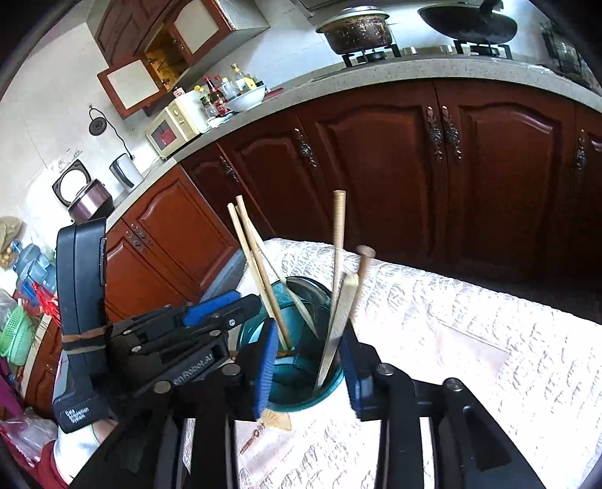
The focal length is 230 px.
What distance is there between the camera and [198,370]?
102 mm

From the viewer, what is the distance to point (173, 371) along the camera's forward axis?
90 mm

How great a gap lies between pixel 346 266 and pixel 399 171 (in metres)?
0.43

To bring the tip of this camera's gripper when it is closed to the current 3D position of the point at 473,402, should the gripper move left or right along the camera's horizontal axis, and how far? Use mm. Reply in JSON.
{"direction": "right", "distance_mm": 58}

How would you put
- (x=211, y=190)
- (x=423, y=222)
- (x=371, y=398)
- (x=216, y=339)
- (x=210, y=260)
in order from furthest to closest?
1. (x=210, y=260)
2. (x=211, y=190)
3. (x=423, y=222)
4. (x=216, y=339)
5. (x=371, y=398)

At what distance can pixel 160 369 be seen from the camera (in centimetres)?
8.9

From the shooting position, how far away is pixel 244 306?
17.6cm

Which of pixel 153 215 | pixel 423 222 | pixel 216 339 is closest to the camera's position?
pixel 216 339

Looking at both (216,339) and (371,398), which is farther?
(216,339)

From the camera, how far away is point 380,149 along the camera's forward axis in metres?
0.56

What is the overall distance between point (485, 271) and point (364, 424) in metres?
0.77

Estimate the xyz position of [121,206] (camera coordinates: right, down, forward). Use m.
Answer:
(-0.854, -0.290, 0.817)

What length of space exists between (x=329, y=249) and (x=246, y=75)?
1.06 metres

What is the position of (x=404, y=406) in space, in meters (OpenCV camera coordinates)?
(0.032, 0.044, 0.059)

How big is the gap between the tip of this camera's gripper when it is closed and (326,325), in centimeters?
10.0

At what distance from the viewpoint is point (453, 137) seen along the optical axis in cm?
40.7

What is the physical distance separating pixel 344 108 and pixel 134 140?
1538 mm

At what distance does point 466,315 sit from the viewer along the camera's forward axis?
0.21 m

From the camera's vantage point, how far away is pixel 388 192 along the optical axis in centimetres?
66.1

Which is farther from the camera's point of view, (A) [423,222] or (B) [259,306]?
(A) [423,222]

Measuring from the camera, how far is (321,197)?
0.82 meters

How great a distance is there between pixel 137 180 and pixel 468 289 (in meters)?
1.48

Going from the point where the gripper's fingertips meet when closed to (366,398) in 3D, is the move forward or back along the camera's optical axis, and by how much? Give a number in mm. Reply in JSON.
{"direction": "back", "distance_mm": 55}

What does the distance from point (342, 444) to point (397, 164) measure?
0.65m

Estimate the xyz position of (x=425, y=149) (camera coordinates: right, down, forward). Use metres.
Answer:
(0.318, -0.309, 0.486)

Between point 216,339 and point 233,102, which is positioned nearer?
point 216,339

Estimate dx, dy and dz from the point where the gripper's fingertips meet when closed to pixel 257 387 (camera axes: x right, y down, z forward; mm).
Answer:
(-18, 8, -52)
